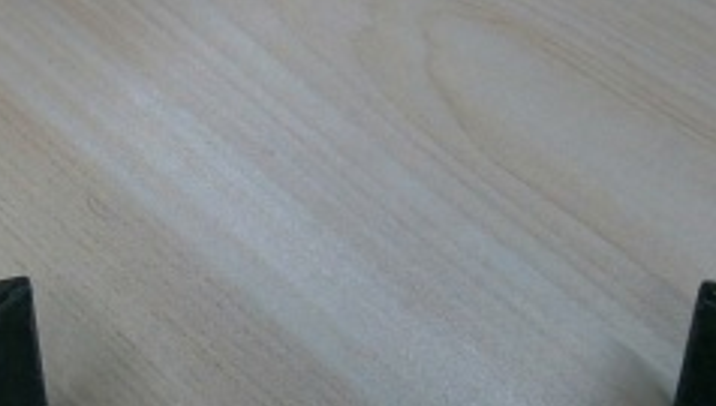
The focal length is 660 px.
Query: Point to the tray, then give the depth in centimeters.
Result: tray not found
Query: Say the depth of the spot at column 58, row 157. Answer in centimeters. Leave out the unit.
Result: 12
